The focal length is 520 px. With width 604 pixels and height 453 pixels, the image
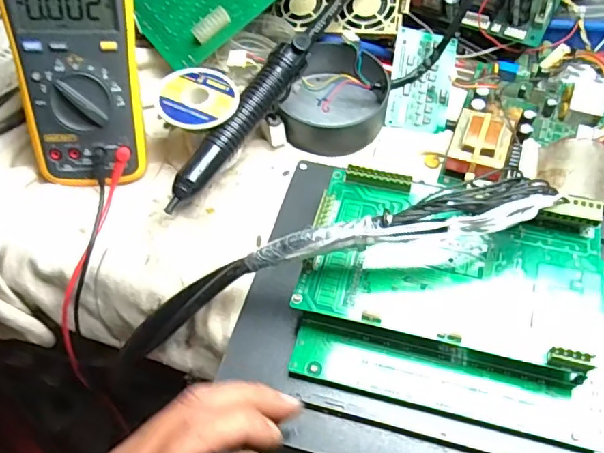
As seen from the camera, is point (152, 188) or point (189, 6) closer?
point (152, 188)

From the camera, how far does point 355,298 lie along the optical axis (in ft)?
1.152

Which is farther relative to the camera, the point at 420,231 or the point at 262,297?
the point at 262,297

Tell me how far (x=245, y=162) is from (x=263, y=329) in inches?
6.18

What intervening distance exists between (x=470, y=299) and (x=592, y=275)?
85 millimetres

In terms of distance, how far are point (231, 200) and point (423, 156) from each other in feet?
0.585

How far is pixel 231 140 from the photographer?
419 millimetres

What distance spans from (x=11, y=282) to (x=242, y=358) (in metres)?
0.200

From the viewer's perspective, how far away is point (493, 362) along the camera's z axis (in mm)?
348

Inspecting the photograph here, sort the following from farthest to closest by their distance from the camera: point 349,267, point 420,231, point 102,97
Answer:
point 102,97, point 349,267, point 420,231

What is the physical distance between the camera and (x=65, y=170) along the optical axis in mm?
426

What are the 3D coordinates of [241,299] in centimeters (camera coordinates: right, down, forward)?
(-4.6, 5.5, 39.8)

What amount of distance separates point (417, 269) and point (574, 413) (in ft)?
0.439

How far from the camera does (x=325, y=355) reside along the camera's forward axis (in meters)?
0.358

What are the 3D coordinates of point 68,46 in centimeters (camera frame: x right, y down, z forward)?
(-16.8, -13.0, 38.8)

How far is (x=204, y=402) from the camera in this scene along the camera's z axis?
25.5 centimetres

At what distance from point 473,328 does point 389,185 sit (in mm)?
123

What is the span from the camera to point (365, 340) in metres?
0.361

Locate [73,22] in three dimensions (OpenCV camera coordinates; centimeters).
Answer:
(-16.4, -14.7, 38.6)

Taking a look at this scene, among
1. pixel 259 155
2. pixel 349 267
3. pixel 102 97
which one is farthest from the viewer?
pixel 259 155

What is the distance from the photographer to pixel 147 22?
49.5 centimetres

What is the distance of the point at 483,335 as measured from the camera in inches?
13.05

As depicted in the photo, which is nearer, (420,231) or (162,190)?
(420,231)
